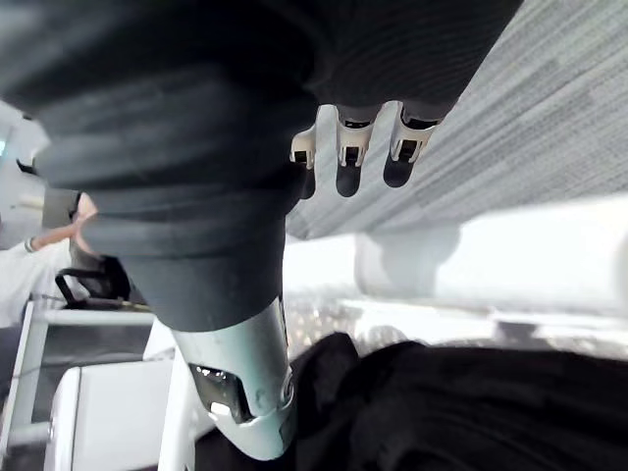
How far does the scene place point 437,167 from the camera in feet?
2.19

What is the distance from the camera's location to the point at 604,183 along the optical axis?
1.490ft

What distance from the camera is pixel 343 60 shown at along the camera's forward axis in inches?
2.58

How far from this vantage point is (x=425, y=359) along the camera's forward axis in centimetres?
13.5

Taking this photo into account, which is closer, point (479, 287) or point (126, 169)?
point (126, 169)

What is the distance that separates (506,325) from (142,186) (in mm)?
137

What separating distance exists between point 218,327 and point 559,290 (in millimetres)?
120

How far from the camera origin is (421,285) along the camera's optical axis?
5.83 inches

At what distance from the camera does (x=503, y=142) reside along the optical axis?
0.57 m

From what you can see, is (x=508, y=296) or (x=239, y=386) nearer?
(x=239, y=386)

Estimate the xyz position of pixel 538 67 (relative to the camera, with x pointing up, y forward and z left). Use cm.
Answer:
(33.0, 54.0, -42.6)

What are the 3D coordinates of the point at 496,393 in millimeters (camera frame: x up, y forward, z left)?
(-56, 111, -71)

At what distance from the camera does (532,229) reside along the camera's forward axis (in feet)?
0.38

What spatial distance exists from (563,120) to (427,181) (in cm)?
25.0

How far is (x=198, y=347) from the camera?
64 mm

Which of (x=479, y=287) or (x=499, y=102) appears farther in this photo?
(x=499, y=102)
